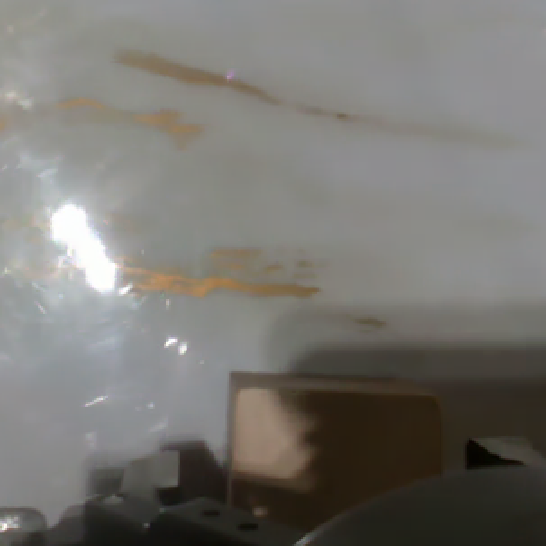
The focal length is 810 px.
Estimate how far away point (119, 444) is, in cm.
23.9
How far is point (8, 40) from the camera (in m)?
0.246
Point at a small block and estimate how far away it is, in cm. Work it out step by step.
Location: (336, 447)
Edge pixels: (228, 448), (444, 457)
Span in the image = sqrt((444 - 228)^2 + (457 - 448)^2) = 216 px
Physical span: about 4.8 cm
Depth = focal length * physical span / span in the image = 810 * 4.8 / 216 = 18.0 cm
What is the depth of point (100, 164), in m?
0.244
